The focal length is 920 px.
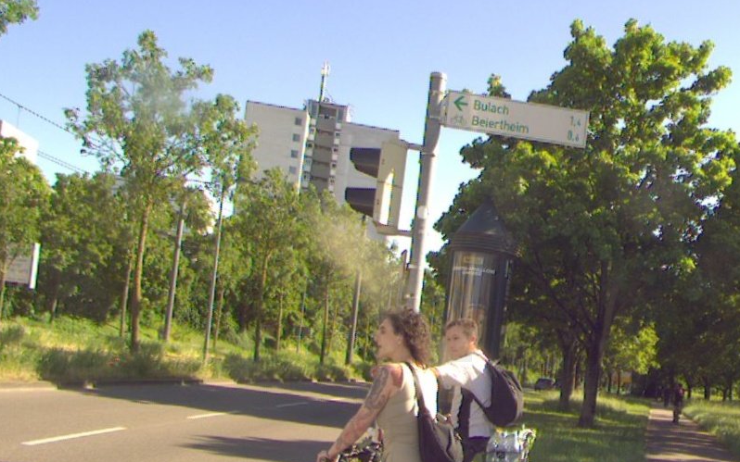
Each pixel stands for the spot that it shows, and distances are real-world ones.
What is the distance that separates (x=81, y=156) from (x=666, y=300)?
52.1ft

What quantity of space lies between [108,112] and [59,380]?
23.0ft

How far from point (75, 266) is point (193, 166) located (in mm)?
47462

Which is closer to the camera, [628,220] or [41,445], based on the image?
[41,445]

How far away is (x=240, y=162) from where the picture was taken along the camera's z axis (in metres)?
27.2

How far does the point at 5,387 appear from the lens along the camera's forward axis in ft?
58.4

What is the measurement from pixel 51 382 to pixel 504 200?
33.6ft

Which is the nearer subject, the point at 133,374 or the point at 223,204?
the point at 133,374

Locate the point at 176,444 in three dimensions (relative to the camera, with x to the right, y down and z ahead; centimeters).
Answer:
(-263, 288, 1325)

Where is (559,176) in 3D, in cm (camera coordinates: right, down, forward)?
(449, -130, 2172)

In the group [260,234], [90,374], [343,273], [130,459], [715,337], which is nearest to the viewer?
[130,459]

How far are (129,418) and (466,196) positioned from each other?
12.4 m

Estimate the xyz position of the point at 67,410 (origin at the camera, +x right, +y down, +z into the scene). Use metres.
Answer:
(-4.85, 2.89, 16.10)

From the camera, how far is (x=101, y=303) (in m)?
76.3

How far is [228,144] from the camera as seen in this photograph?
25523mm

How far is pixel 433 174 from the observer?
647 centimetres

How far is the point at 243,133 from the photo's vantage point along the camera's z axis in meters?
25.3

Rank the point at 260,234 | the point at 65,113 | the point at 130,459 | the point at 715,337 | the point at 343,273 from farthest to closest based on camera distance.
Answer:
the point at 343,273 → the point at 260,234 → the point at 715,337 → the point at 65,113 → the point at 130,459

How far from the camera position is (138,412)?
688 inches

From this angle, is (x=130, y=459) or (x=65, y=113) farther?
(x=65, y=113)

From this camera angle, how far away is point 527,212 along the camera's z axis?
74.8 ft

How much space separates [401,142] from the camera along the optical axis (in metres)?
6.46

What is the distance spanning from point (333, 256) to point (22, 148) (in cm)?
4660
